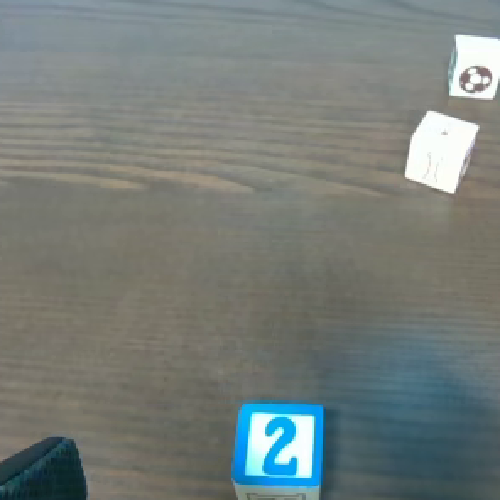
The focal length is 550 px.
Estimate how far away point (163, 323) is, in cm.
25.3
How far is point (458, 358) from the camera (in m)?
0.246
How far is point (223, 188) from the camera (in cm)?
31.1
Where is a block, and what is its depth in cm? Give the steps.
Position in the image: (279, 426)
Opposite edges: (233, 457), (321, 457)
Size in pixels = 321 − 233 = 88 px
Real size ≈ 2.9 cm
Distance = focal length × real size / size in pixels = 550 × 2.9 / 88 = 18.1 cm
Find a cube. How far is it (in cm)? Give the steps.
Position in the image: (445, 137)
Opposite edges: (429, 185), (450, 117)
Size in pixels = √((450 − 429)² + (185 − 117)²) = 71 px
Real size ≈ 3.9 cm
Distance = focal length × real size / size in pixels = 550 × 3.9 / 71 = 30.2 cm
